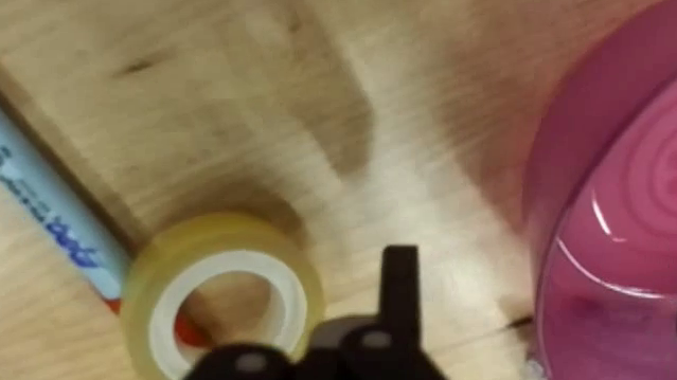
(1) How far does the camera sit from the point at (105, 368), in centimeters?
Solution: 20.9 cm
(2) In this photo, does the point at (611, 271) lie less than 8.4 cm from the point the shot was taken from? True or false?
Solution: false
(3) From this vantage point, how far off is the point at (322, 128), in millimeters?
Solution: 180 mm
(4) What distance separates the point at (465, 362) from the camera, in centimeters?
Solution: 22.1 cm
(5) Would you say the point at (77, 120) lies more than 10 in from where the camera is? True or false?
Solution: false
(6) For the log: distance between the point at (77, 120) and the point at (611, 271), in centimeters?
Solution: 13.9 cm
